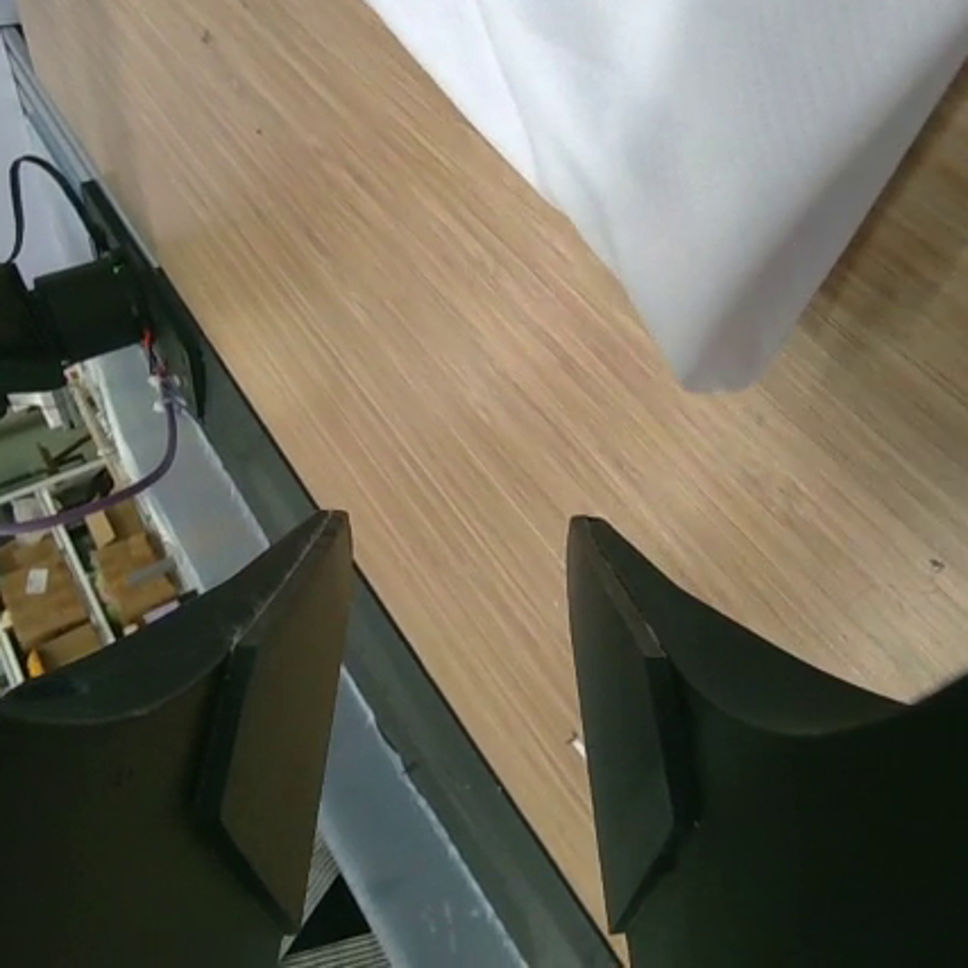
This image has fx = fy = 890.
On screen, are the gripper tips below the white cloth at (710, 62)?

yes

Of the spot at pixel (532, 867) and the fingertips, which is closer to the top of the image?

the fingertips

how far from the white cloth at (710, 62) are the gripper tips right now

3.2 inches

